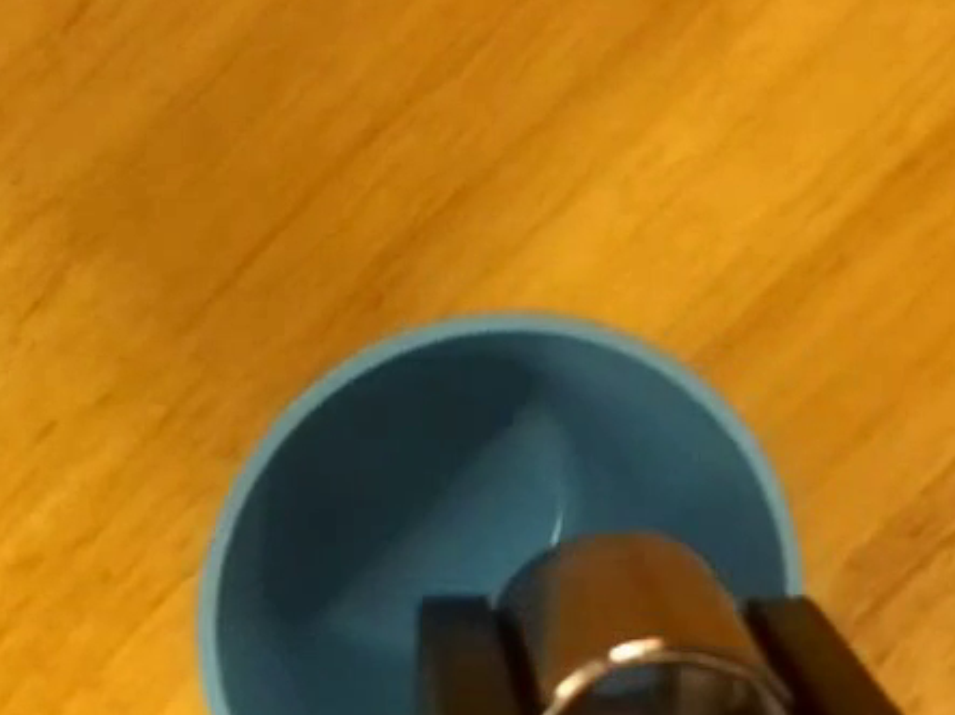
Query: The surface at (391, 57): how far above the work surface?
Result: 0cm
